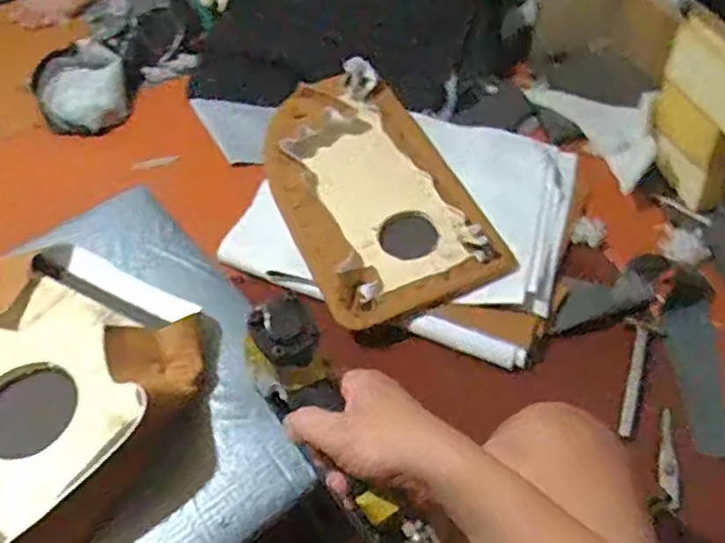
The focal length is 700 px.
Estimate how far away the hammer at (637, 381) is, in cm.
86.7
